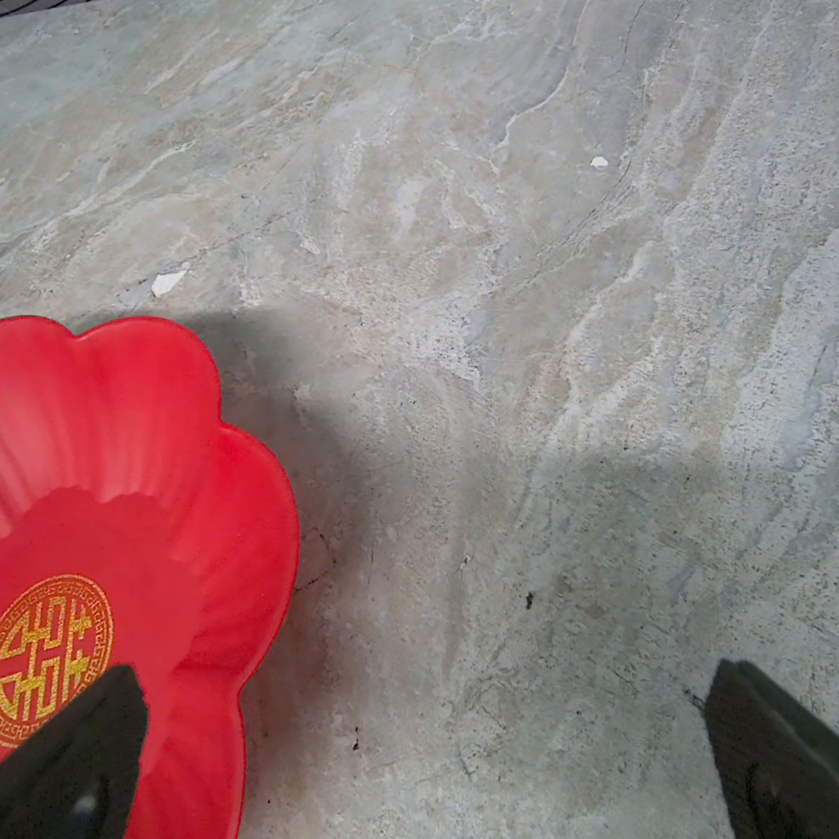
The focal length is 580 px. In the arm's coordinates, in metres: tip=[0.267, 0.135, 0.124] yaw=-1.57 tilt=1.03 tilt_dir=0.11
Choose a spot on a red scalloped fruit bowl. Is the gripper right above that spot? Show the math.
Red scalloped fruit bowl: pixel (35, 525)
Going straight down, the gripper lands at: (483, 721)
Error right in the image ≈ -0.201 m
Error up in the image ≈ 0.074 m
Image right, in the arm's axes = (cos(yaw), sin(yaw)) = (cos(-1.57), sin(-1.57)) = (0.001, -1.000)
Image up, in the arm's axes = (-sin(yaw), cos(yaw)) = (1.000, 0.001)
Move = error right · image right + error up · image up = -0.201 · (0.001, -1.000) + 0.074 · (1.000, 0.001) = (0.074, 0.201) m
Target = tip + move = (0.267, 0.135) + (0.074, 0.201) = (0.341, 0.336) m
Distance to move = √(0.074² + 0.201²) = 0.214 m
Lined up (within 0.02 m)? 0.214 ≥ 0.02, so no
